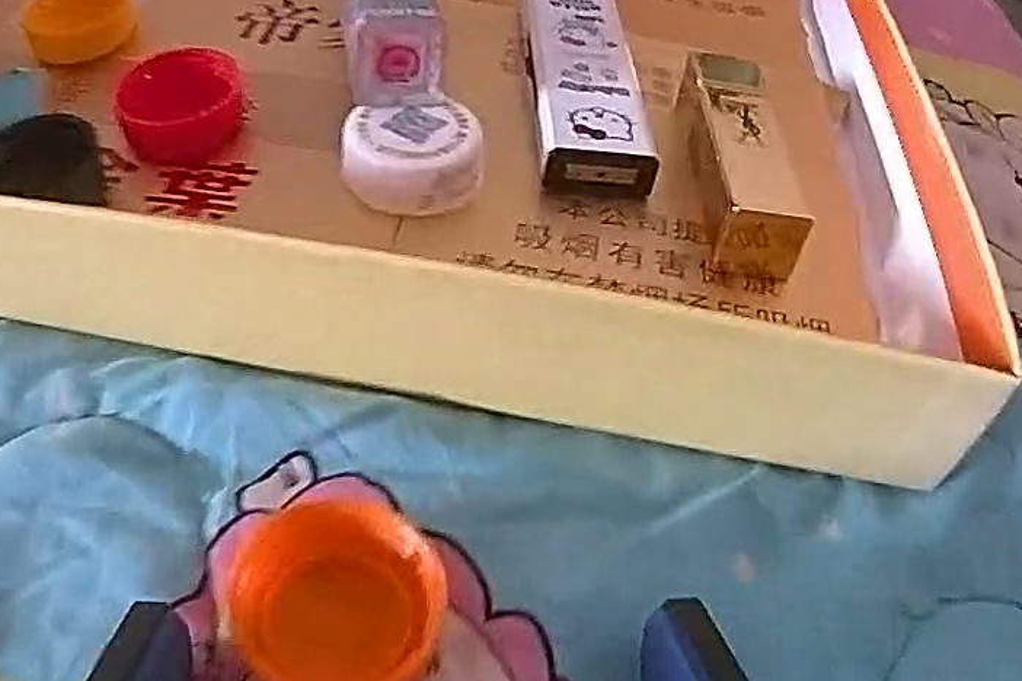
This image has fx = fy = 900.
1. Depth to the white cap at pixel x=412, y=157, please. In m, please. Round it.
About 0.18 meters.
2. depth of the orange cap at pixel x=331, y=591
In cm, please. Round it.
About 13 centimeters.
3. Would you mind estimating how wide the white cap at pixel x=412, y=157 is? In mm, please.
About 29 millimeters.
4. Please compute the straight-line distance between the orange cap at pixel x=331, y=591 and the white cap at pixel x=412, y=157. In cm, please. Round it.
About 9 centimeters.
